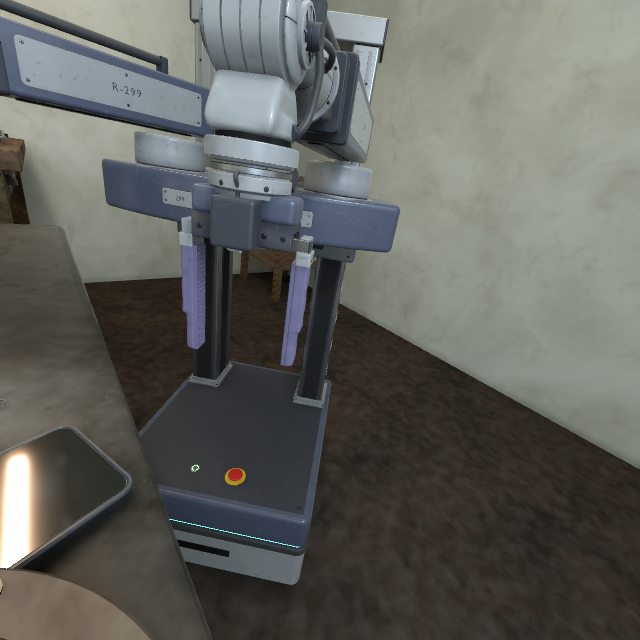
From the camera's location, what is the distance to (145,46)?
202.7 cm

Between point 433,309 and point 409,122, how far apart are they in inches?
45.64

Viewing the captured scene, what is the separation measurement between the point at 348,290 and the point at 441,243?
0.870 m

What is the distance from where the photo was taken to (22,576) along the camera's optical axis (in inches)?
3.95

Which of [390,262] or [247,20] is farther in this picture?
[390,262]

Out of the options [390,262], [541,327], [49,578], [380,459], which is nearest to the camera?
[49,578]

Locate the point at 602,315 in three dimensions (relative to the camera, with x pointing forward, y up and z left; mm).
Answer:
(1413, 20, -1228)

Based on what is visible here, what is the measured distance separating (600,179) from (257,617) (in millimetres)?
1923

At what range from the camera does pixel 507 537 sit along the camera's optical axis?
3.322 feet

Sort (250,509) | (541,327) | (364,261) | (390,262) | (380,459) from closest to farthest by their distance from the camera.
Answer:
(250,509)
(380,459)
(541,327)
(390,262)
(364,261)

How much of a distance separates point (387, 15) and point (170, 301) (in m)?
2.290

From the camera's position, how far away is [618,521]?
1129 millimetres

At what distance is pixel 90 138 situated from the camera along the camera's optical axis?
2.040 metres

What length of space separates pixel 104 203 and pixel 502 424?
274.9cm

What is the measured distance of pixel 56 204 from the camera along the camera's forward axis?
206.6 cm

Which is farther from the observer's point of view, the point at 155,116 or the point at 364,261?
the point at 364,261

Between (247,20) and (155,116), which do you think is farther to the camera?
(155,116)

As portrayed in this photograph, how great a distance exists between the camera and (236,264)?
300.6 centimetres

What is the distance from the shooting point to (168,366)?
1564 mm

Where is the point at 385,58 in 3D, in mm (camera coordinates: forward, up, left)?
(2061, 1658, -415)

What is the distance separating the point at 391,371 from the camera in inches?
72.10

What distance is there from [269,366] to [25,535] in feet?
5.104

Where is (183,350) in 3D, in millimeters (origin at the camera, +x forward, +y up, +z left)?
(1712, -161, 719)
